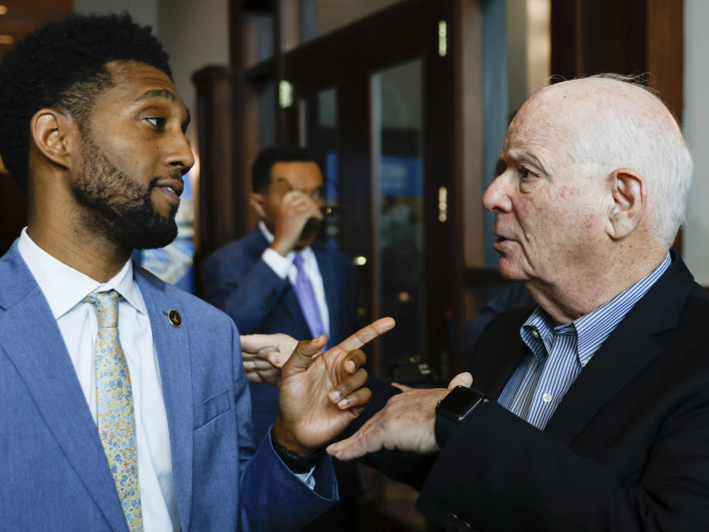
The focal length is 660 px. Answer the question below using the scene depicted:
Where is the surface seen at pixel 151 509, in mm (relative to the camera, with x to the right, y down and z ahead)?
(-327, 392, 1055)

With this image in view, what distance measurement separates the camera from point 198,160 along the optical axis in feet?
17.6

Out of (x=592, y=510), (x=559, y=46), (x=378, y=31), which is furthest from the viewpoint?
(x=378, y=31)

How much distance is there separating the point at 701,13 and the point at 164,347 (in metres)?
1.70

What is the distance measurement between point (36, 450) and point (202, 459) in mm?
289

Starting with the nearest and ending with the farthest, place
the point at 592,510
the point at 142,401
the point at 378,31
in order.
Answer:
the point at 592,510, the point at 142,401, the point at 378,31

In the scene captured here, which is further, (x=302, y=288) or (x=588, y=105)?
(x=302, y=288)

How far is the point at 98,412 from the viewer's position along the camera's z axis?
104cm

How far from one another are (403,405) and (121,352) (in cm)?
48

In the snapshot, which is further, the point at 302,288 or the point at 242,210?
the point at 242,210

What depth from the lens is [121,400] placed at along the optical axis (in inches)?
42.0

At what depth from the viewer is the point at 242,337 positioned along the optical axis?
1427 millimetres

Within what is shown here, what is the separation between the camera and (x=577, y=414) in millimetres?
1067

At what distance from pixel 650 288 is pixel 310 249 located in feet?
5.65

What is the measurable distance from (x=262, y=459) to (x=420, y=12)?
238 centimetres

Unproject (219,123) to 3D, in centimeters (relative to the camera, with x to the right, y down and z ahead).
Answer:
(-97, -102, 471)

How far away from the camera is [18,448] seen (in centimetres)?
94

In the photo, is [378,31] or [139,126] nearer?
[139,126]

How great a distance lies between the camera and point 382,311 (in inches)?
133

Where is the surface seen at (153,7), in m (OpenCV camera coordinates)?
(-1.90, -2.43, 6.17)

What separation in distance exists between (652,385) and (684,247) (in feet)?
3.29

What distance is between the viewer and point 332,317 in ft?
8.73

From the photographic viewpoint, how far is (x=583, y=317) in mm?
1200
